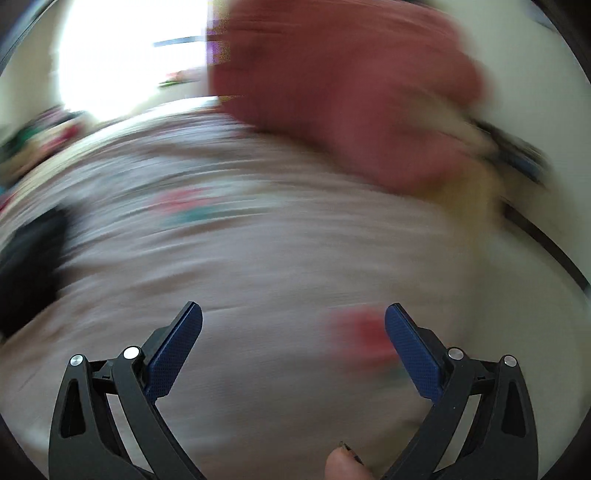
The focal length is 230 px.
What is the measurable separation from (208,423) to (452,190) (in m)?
0.29

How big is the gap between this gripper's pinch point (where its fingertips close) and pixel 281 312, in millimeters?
17

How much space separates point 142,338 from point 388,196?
269 millimetres

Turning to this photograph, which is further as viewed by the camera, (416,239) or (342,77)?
(342,77)

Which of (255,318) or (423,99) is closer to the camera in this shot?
(255,318)

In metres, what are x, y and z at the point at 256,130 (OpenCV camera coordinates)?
(-0.090, -0.274, 0.499)

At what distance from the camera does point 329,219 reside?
0.719ft

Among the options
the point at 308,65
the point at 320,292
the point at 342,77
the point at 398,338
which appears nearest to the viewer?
the point at 398,338

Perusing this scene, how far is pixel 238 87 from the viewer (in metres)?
0.41

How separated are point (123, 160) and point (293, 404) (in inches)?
23.84

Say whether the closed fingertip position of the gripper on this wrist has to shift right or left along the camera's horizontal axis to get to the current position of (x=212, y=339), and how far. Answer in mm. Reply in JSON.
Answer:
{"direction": "left", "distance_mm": 50}

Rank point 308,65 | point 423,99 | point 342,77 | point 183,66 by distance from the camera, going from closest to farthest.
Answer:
point 423,99, point 342,77, point 308,65, point 183,66

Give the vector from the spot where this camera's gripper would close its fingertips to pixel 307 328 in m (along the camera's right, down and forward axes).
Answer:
(0.008, 0.016, 0.003)

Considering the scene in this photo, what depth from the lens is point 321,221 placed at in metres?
0.22

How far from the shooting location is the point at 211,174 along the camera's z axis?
0.31 metres

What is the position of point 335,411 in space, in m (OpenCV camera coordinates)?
(0.022, 0.088, 0.092)

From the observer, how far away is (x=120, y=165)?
0.39 meters

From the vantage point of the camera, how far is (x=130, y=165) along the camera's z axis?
0.38 m

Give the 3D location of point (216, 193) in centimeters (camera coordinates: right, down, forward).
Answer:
(-9.9, -6.3, 27.5)

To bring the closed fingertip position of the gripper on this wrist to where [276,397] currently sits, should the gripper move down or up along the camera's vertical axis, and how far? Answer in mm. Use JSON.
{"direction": "down", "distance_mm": 45}

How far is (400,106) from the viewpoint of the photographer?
0.20m

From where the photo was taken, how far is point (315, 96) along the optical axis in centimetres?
31.3

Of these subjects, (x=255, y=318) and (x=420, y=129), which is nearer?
(x=255, y=318)

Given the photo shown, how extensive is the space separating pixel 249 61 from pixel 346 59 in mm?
234

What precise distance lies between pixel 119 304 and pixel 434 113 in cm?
35.5

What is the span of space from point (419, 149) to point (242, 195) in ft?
0.71

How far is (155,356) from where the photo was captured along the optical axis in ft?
0.21
